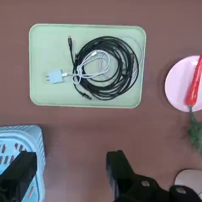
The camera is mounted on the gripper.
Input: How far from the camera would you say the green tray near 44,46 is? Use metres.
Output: The camera is 0.538 m from the green tray near 44,46.
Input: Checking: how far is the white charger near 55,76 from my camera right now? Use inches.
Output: Somewhere near 21.7 in.
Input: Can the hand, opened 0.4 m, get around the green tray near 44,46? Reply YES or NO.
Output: YES
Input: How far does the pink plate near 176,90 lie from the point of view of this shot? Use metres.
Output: Depth: 0.550 m.
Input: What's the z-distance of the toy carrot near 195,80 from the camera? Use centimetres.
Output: 52.8 cm.
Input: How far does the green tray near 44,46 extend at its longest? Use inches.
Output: 15.1 in.
